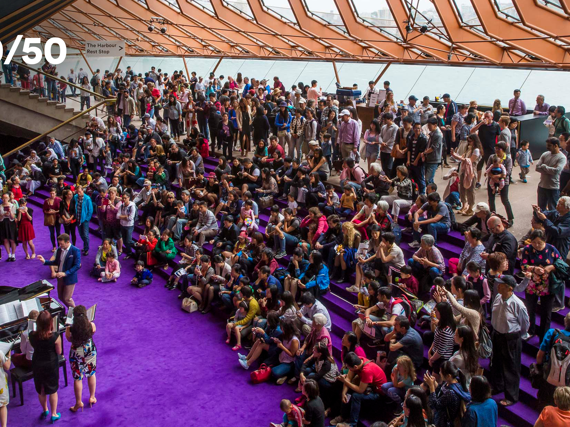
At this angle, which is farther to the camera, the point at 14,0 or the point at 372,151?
the point at 372,151

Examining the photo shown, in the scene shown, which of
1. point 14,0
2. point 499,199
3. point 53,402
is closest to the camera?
point 53,402

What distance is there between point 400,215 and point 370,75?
10.5 meters

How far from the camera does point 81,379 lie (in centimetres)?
719

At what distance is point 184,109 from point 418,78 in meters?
7.45

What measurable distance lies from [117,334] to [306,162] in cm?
520

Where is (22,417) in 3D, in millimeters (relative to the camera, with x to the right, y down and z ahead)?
(-3320, 2585, 7247)

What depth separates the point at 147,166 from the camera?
52.6 ft

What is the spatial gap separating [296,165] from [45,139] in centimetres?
1083

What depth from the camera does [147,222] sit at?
38.7 ft

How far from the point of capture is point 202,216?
1162 cm

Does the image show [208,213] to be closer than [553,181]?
No

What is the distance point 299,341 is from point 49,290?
155 inches

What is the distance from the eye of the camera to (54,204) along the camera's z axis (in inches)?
479

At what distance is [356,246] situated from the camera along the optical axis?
9.04 meters

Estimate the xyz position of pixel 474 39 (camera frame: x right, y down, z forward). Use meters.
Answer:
(4.80, -4.40, 14.06)

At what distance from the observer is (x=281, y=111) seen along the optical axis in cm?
1364

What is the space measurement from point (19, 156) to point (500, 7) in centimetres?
1435

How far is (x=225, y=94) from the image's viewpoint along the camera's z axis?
17299 mm

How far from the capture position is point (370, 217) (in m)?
8.92

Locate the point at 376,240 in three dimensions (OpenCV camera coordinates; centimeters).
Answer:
(140, 42, 856)

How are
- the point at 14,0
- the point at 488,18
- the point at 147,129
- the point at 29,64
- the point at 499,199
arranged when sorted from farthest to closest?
the point at 29,64
the point at 147,129
the point at 488,18
the point at 499,199
the point at 14,0
